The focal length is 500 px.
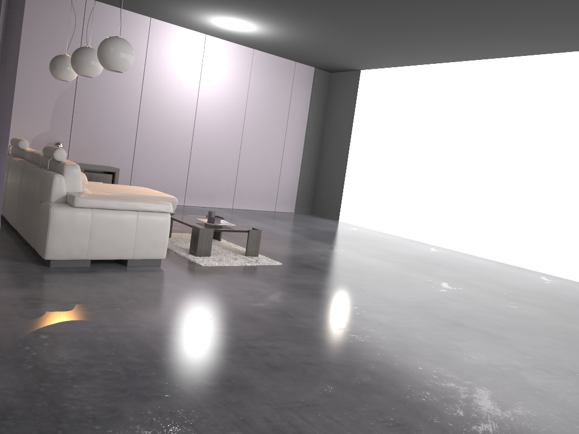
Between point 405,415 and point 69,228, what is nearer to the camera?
point 405,415

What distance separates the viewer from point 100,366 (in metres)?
2.17

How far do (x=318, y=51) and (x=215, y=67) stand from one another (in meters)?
1.84

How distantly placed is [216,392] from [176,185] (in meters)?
6.87

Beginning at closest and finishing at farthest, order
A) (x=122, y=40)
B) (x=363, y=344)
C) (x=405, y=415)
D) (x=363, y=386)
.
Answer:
(x=405, y=415)
(x=363, y=386)
(x=363, y=344)
(x=122, y=40)

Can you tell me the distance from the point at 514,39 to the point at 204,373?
613cm

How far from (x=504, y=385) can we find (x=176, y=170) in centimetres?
691

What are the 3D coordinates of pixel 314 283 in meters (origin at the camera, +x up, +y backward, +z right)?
(-0.78, -4.27, 0.21)

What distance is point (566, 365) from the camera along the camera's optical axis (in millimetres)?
3045

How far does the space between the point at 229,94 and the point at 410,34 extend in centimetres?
349

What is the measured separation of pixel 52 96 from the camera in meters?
7.31

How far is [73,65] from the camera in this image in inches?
191

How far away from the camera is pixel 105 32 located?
7.64 m

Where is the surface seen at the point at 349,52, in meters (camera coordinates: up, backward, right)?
(2.37, -8.48, 1.02)

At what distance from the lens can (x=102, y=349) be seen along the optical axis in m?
2.34

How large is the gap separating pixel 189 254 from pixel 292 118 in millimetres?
5764

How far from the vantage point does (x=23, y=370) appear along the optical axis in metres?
2.03

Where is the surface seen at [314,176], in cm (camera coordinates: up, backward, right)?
(34, -1059, 53)

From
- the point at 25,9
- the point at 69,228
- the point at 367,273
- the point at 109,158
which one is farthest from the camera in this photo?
the point at 109,158

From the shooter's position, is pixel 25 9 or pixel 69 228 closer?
pixel 69 228

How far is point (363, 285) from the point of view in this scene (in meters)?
4.49

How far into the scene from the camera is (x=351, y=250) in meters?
6.39

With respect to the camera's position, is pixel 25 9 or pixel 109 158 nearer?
pixel 25 9
